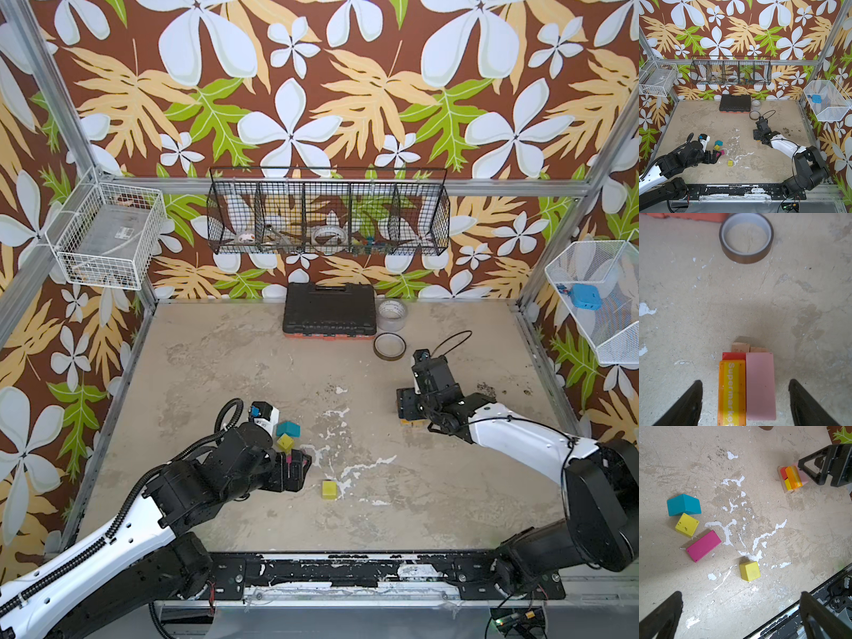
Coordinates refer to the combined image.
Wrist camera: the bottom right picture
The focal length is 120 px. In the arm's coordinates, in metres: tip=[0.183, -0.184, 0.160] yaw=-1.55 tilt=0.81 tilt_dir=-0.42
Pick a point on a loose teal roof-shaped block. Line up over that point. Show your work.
Loose teal roof-shaped block: pixel (683, 504)
Going straight down, the gripper lands at: (707, 579)
Gap right in the image ≈ -0.052 m
Gap up in the image ≈ 0.121 m
Image right, in the arm's axes = (cos(yaw), sin(yaw)) = (cos(-1.55), sin(-1.55)) = (0.021, -1.000)
Image up, in the arm's axes = (-sin(yaw), cos(yaw)) = (1.000, 0.021)
Move = gap right × image right + gap up × image up = -0.052 × (0.021, -1.000) + 0.121 × (1.000, 0.021) = (0.120, 0.055) m
Goal = tip + move = (0.183, -0.184) + (0.120, 0.055) = (0.303, -0.129) m
Length of the move = √(0.120² + 0.055²) = 0.132 m
Lined up to begin with (within 0.02 m)? 0.132 ≥ 0.02, so no
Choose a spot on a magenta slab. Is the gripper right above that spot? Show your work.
Magenta slab: pixel (703, 545)
Going straight down, the gripper lands at: (707, 579)
Gap right in the image ≈ -0.012 m
Gap up in the image ≈ 0.057 m
Image right, in the arm's axes = (cos(yaw), sin(yaw)) = (cos(-1.55), sin(-1.55)) = (0.021, -1.000)
Image up, in the arm's axes = (-sin(yaw), cos(yaw)) = (1.000, 0.021)
Move = gap right × image right + gap up × image up = -0.012 × (0.021, -1.000) + 0.057 × (1.000, 0.021) = (0.057, 0.013) m
Goal = tip + move = (0.183, -0.184) + (0.057, 0.013) = (0.240, -0.171) m
Length of the move = √(0.057² + 0.013²) = 0.058 m
Lined up (within 0.02 m)? 0.058 ≥ 0.02, so no
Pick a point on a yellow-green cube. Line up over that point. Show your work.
Yellow-green cube: pixel (687, 525)
Going straight down, the gripper lands at: (707, 579)
Gap right in the image ≈ -0.044 m
Gap up in the image ≈ 0.086 m
Image right, in the arm's axes = (cos(yaw), sin(yaw)) = (cos(-1.55), sin(-1.55)) = (0.021, -1.000)
Image up, in the arm's axes = (-sin(yaw), cos(yaw)) = (1.000, 0.021)
Move = gap right × image right + gap up × image up = -0.044 × (0.021, -1.000) + 0.086 × (1.000, 0.021) = (0.085, 0.046) m
Goal = tip + move = (0.183, -0.184) + (0.085, 0.046) = (0.268, -0.138) m
Length of the move = √(0.085² + 0.046²) = 0.097 m
Lined up to begin with (within 0.02 m)? 0.097 ≥ 0.02, so no
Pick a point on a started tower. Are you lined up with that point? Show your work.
Started tower: pixel (792, 481)
Going straight down, the gripper lands at: (707, 579)
Gap right in the image ≈ 0.204 m
Gap up in the image ≈ 0.229 m
Image right, in the arm's axes = (cos(yaw), sin(yaw)) = (cos(-1.55), sin(-1.55)) = (0.021, -1.000)
Image up, in the arm's axes = (-sin(yaw), cos(yaw)) = (1.000, 0.021)
Move = gap right × image right + gap up × image up = 0.204 × (0.021, -1.000) + 0.229 × (1.000, 0.021) = (0.233, -0.199) m
Goal = tip + move = (0.183, -0.184) + (0.233, -0.199) = (0.416, -0.383) m
Length of the move = √(0.233² + (-0.199)²) = 0.306 m
Lined up (within 0.02 m)? 0.306 ≥ 0.02, so no
